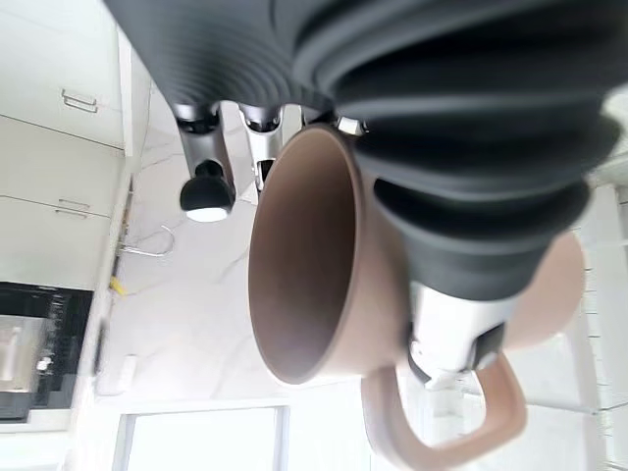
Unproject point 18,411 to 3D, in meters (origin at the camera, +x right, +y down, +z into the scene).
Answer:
(-1.059, 0.554, 1.061)

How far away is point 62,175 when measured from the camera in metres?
1.406

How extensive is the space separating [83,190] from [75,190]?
0.108 ft

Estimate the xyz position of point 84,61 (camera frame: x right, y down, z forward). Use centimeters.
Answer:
(-82.5, -67.3, 107.0)

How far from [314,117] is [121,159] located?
1.769 meters

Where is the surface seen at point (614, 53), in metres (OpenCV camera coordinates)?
(0.042, -0.028, 0.043)

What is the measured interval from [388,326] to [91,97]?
1617 mm

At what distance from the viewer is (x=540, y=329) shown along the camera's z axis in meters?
0.118

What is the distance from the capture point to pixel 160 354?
170.1cm

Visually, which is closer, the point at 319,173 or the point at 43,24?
the point at 319,173

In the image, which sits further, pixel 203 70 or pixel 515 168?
pixel 203 70

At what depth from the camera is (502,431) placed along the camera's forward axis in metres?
0.124

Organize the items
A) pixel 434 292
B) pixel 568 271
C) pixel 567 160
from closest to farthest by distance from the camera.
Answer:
1. pixel 567 160
2. pixel 434 292
3. pixel 568 271

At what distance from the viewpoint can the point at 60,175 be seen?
1401mm

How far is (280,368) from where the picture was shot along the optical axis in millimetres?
155

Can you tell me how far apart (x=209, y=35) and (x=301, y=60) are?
0.067ft

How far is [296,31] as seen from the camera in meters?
0.055

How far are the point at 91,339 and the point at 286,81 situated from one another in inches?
66.52

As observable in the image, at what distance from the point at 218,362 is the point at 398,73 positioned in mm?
1999

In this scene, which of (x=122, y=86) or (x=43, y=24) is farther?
(x=122, y=86)

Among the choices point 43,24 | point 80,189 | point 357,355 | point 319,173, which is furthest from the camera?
point 80,189

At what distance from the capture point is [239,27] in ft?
0.187

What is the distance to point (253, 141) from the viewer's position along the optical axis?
0.165m
